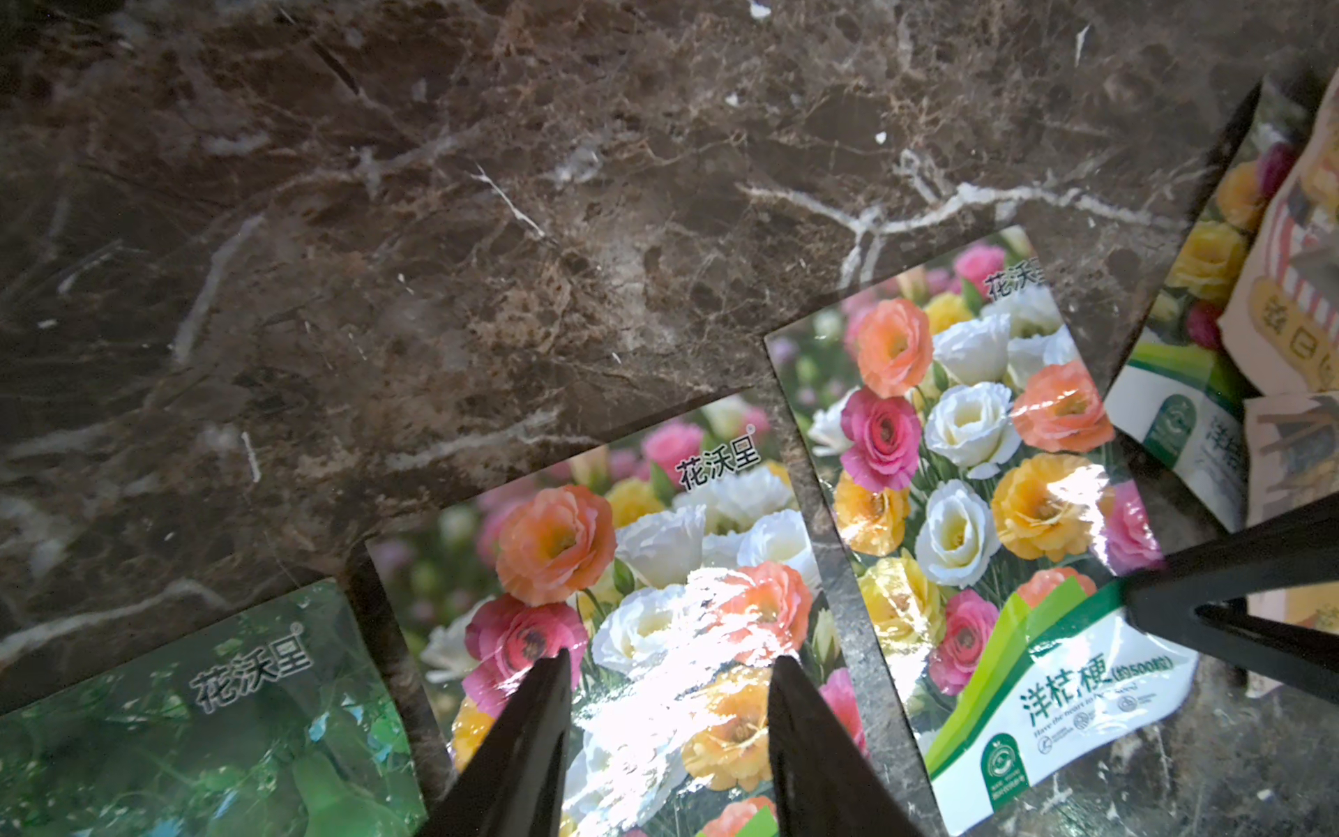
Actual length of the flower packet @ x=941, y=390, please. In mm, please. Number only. 174
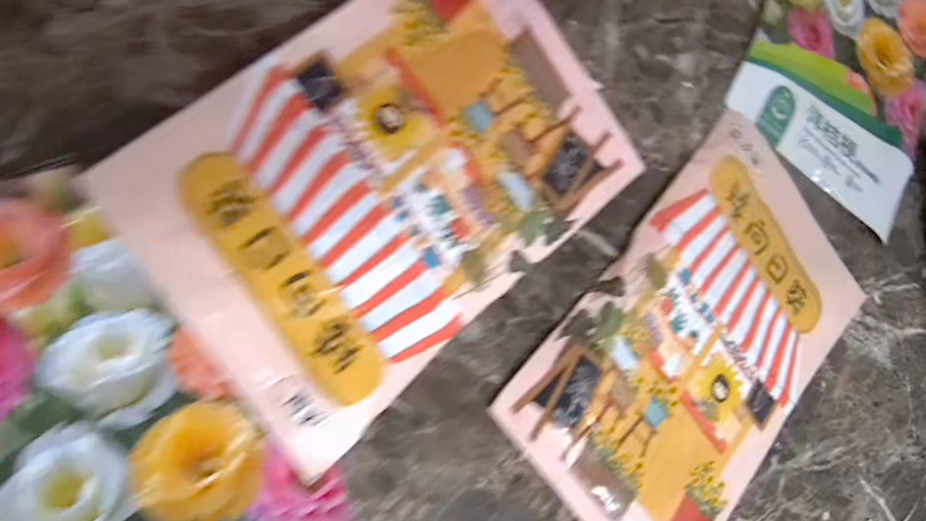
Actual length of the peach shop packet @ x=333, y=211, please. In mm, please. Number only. 172
